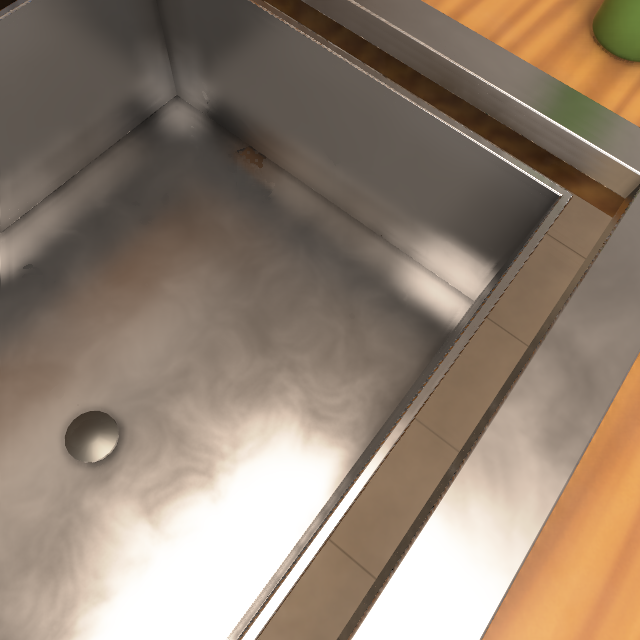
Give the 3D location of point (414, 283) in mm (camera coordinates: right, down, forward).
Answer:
(98, -38, 546)

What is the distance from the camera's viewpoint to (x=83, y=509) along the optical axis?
43.8 cm

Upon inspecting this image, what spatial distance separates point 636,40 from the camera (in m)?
0.42

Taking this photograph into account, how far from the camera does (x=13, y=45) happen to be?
0.42m

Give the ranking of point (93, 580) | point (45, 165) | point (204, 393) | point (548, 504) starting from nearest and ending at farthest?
point (548, 504), point (93, 580), point (204, 393), point (45, 165)

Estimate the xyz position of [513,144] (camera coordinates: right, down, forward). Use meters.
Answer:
(0.158, -0.143, 0.431)

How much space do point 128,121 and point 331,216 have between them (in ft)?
0.81

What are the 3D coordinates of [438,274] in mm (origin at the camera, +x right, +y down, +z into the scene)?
(123, -47, 547)

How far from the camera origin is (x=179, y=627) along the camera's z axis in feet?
1.34

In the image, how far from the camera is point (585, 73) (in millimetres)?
429

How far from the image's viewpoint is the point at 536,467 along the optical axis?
27.4 cm

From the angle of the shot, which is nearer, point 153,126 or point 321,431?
point 321,431

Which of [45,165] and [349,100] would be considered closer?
[349,100]

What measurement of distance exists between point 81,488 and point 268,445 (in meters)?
0.16

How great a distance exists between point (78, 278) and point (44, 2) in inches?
9.23

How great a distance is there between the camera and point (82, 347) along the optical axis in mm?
492

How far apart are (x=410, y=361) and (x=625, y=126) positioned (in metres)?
0.26

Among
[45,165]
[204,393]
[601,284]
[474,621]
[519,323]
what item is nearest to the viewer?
[474,621]

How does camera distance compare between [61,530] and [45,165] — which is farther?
[45,165]

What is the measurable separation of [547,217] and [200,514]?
357 mm

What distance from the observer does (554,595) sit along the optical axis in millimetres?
274

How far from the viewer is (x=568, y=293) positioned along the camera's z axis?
1.068 feet

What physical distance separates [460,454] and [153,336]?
32.1cm
